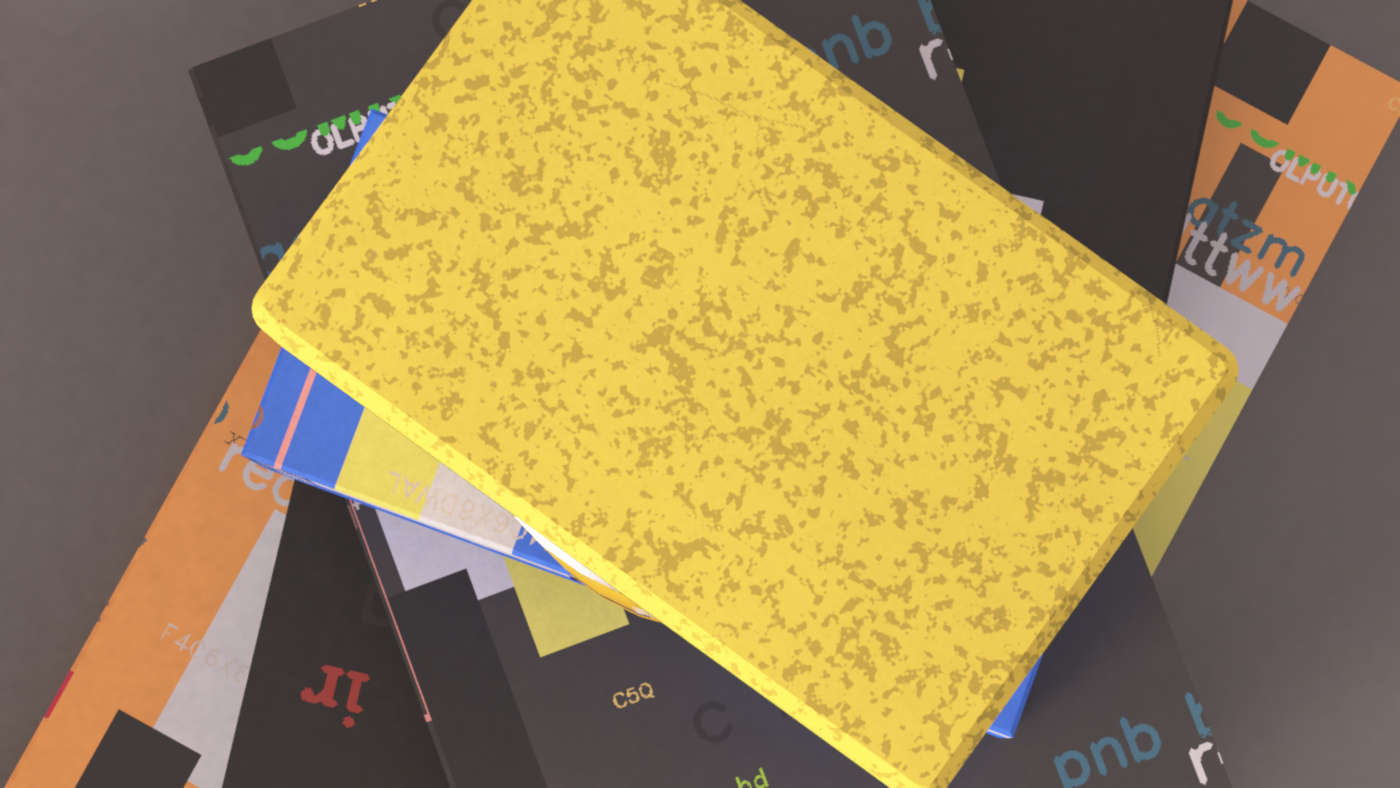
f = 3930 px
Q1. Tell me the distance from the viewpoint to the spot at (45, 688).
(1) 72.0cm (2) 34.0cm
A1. 1

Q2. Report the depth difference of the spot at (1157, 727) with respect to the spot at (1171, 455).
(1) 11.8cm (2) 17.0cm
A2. 2

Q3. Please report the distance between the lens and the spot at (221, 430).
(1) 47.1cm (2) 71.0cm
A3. 2

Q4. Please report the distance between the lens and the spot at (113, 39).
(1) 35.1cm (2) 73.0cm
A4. 2

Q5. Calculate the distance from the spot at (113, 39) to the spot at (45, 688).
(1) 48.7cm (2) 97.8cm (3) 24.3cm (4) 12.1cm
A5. 4

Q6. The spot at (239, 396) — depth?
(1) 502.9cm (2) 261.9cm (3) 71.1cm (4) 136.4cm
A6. 3

